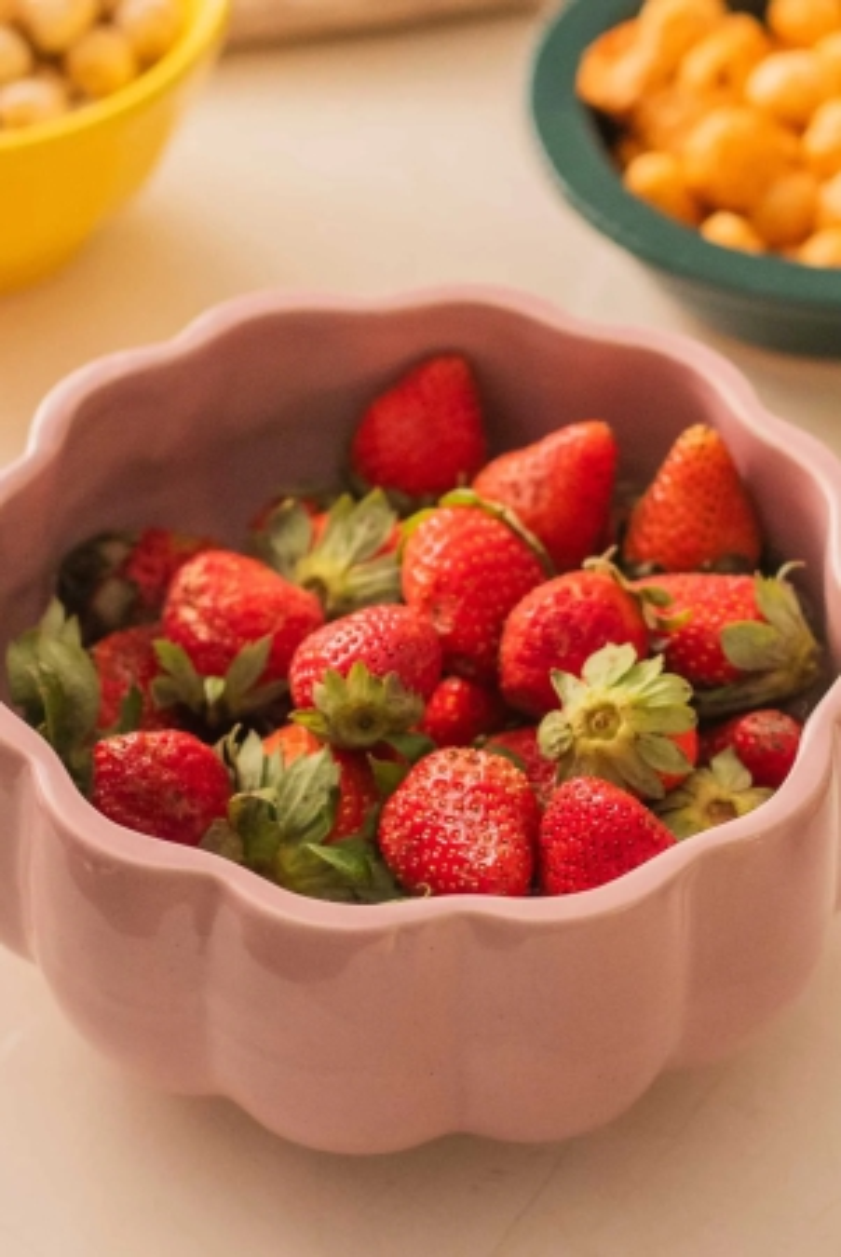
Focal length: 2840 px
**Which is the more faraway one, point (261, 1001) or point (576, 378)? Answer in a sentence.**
When point (261, 1001) and point (576, 378) are compared by camera distance, the farther is point (576, 378).

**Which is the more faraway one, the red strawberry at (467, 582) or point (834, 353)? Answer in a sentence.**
When the red strawberry at (467, 582) and point (834, 353) are compared by camera distance, the farther is point (834, 353).

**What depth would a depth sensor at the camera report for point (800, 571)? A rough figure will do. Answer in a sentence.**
The depth of point (800, 571) is 26 inches.

